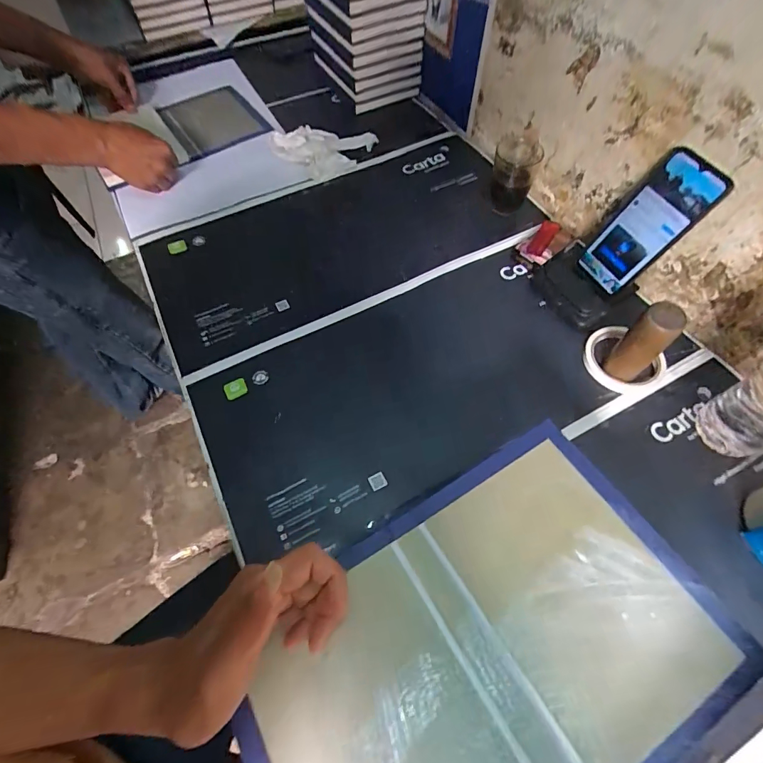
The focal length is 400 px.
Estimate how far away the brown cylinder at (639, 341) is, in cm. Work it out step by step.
Edges: (678, 306), (610, 377)
Physical size across the view ≈ 11.4 cm
Size in the image = sqrt((678 - 610)^2 + (377 - 306)^2) = 98 px
Distance from the camera = focal length * physical size / size in the image = 400 * 11.4 / 98 = 46.5 cm
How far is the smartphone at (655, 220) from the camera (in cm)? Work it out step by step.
Edges: (588, 276), (709, 162)
Physical size across the view ≈ 21.2 cm
Size in the image = sqrt((709 - 588)^2 + (276 - 162)^2) = 166 px
Distance from the camera = focal length * physical size / size in the image = 400 * 21.2 / 166 = 51.1 cm
